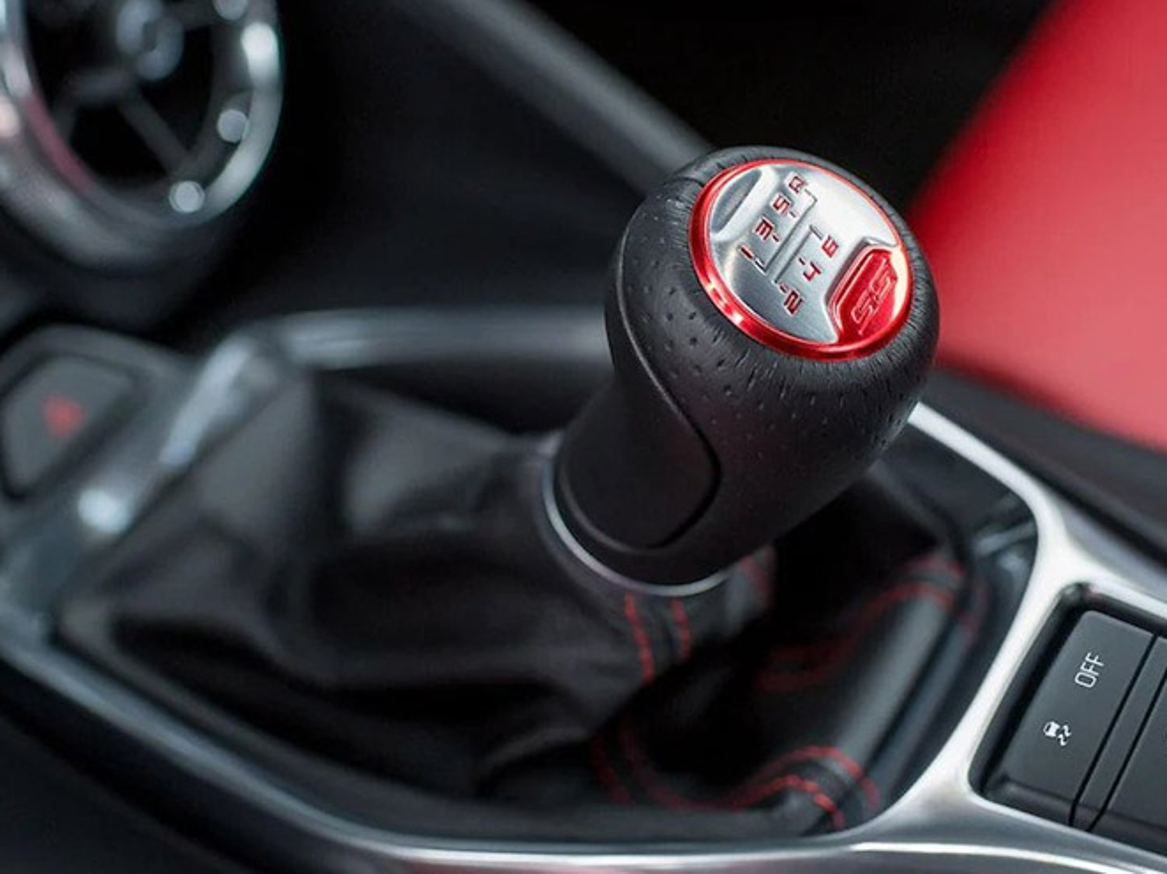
real length of the black button at pixel column 1070, row 717 (millimetres): 38
which farther the black leather shift boot or the black leather shift knob at pixel column 745, row 364: black leather shift boot
the black leather shift knob at pixel column 745, row 364 / the black button at pixel column 1070, row 717 distance (millimetres): 109
the black leather shift knob at pixel column 745, row 364 width across (millimetres): 50
